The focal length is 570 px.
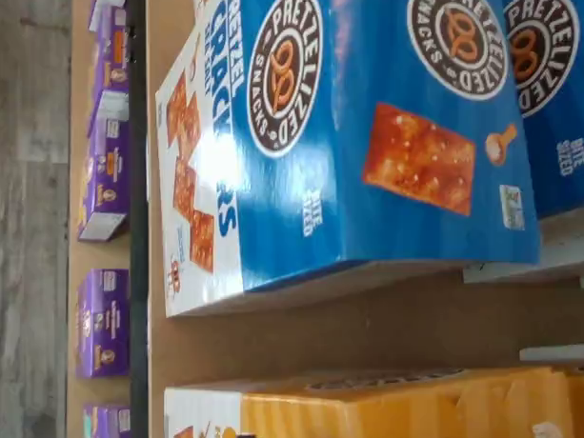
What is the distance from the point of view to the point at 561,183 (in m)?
0.227

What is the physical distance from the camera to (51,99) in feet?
3.492

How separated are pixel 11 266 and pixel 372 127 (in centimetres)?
95.4

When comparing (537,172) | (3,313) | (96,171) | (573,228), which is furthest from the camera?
(3,313)

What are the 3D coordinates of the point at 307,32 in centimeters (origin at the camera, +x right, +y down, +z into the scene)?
(0.5, -5.8, 18.0)

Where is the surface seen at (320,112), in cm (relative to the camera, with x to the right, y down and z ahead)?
(0.8, -3.1, 16.8)

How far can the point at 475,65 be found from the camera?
0.177 m

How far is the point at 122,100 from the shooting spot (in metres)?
0.859

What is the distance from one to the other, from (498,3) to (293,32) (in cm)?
6.8

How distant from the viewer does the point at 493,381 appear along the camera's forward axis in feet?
0.496

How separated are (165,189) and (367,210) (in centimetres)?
20.4

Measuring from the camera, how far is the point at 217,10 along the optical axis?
25.6cm

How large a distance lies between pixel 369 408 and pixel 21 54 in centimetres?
111.1

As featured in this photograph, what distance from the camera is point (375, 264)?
0.158 metres

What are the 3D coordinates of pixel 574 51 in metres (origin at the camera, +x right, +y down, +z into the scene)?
(0.112, -0.066, 0.226)

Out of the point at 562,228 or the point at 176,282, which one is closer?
the point at 562,228

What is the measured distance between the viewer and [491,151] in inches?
6.76

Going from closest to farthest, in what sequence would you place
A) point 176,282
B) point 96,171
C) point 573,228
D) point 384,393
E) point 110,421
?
point 384,393, point 573,228, point 176,282, point 110,421, point 96,171

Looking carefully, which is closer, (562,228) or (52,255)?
(562,228)

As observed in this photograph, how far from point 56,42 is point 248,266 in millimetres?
1038

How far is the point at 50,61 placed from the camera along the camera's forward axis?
1081mm

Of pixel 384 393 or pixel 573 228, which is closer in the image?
pixel 384 393

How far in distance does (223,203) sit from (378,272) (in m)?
0.082
